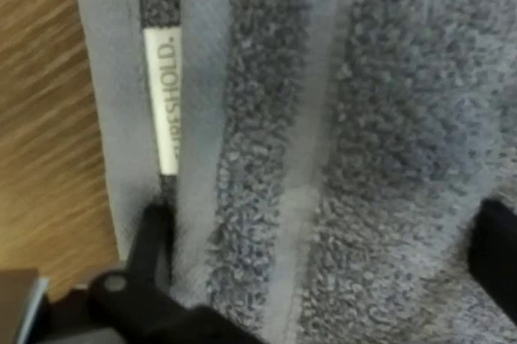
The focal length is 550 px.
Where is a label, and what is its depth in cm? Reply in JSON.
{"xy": [162, 37], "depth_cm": 14.6}
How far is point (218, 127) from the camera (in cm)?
14.9
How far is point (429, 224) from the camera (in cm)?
16.2
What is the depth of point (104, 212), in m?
0.18
